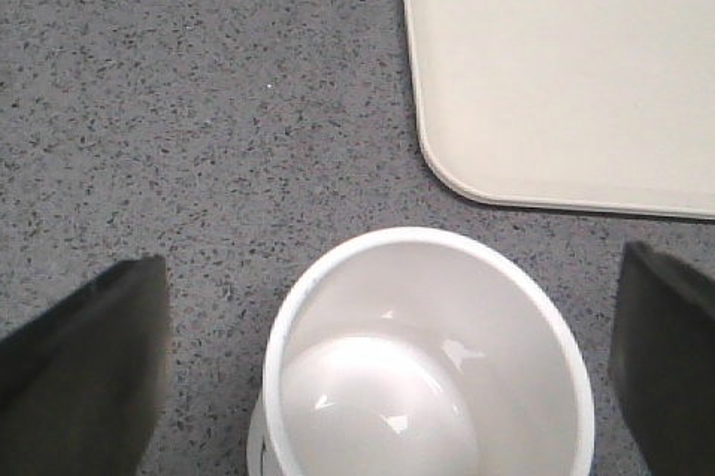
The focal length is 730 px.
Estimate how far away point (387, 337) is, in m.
0.28
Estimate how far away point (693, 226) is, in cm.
37.1
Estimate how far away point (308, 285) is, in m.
0.21
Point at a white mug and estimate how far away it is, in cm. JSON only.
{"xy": [427, 393], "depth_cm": 28.4}
